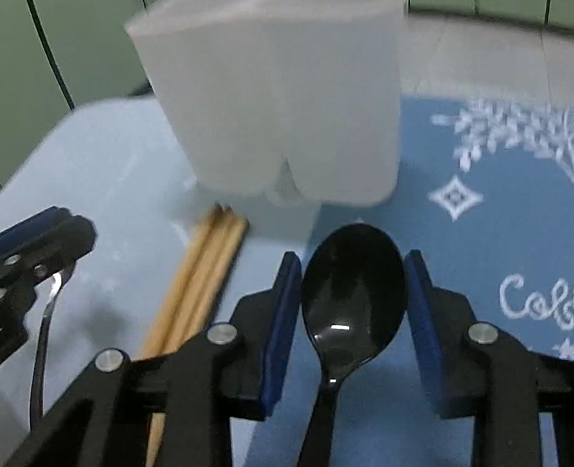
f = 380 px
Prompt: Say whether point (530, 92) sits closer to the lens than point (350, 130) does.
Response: No.

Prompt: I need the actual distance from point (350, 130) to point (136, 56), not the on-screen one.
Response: Approximately 159.3 cm.

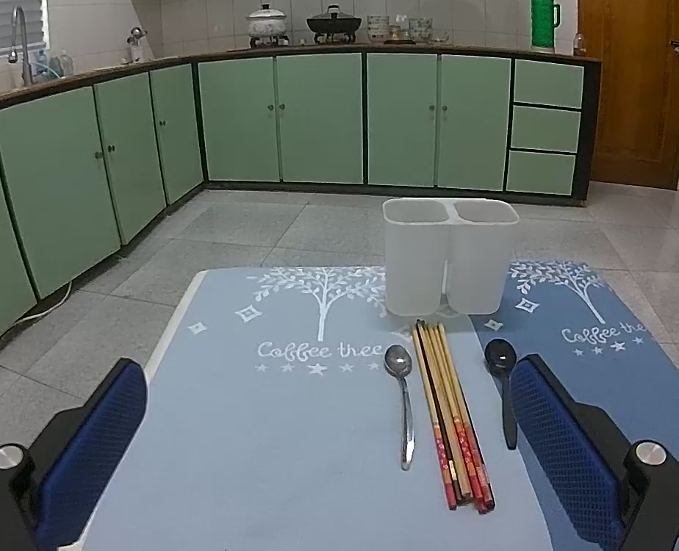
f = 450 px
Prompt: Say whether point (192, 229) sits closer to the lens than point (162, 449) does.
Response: No.

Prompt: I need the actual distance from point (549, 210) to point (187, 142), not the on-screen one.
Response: Approximately 196.1 cm.

